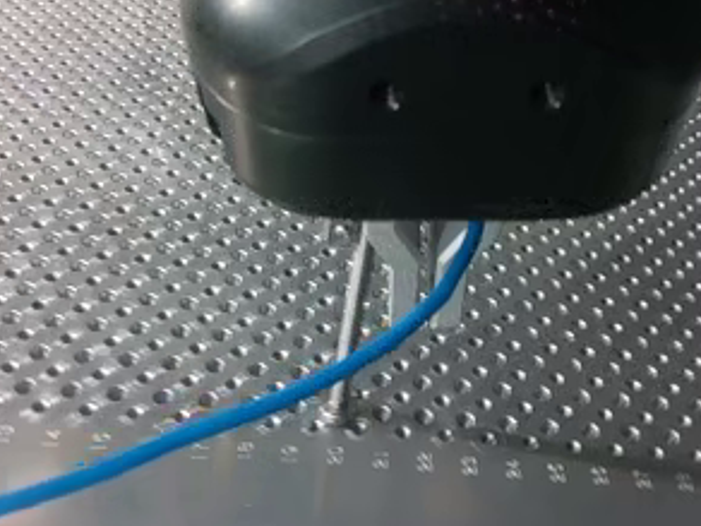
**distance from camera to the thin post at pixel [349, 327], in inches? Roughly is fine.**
12 inches.

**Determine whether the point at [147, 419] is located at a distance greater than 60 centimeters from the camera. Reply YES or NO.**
NO.

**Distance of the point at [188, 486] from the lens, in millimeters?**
299 millimeters.

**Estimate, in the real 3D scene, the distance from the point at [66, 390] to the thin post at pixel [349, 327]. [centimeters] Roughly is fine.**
14 centimeters.

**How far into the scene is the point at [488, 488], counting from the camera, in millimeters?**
313 millimeters.

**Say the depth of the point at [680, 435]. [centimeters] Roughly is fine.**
35 centimeters.

